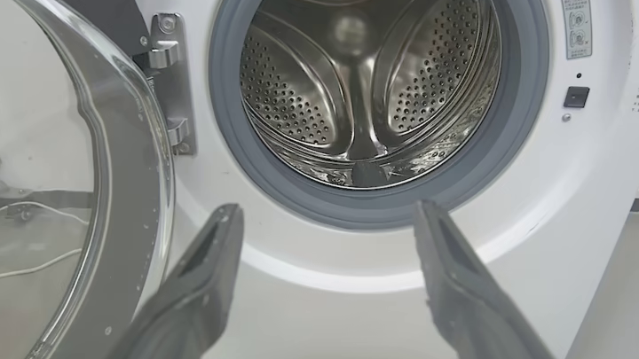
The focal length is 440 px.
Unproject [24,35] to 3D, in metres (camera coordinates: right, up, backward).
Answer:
(-0.169, 0.083, -0.254)

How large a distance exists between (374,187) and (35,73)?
1.200 ft

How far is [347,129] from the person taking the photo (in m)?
0.871

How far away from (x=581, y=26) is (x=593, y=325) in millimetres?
643

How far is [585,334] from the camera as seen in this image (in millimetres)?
781

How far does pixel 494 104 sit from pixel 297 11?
429 mm

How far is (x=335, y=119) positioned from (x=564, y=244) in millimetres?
478

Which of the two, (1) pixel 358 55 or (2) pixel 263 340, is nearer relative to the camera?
(2) pixel 263 340

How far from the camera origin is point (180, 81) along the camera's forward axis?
0.437 metres

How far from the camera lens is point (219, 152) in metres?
0.479

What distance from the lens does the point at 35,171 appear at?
28.6cm

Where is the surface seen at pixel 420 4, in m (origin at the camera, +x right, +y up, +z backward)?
(0.172, 0.301, -0.749)

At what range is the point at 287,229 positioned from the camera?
1.708 feet

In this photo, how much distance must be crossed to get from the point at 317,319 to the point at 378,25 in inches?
20.54

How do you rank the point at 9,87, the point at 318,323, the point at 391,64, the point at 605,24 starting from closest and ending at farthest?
1. the point at 9,87
2. the point at 605,24
3. the point at 318,323
4. the point at 391,64

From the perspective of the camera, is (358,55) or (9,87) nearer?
(9,87)

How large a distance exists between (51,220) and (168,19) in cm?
21.3

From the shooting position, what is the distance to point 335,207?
0.513 metres

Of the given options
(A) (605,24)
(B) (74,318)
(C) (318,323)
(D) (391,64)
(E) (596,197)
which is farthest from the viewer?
(D) (391,64)

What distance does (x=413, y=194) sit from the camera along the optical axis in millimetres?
512

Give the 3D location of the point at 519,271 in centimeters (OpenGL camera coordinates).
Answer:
(24.7, -11.5, -52.7)

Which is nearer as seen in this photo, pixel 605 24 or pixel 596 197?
pixel 605 24

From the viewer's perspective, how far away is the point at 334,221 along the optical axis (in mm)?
515
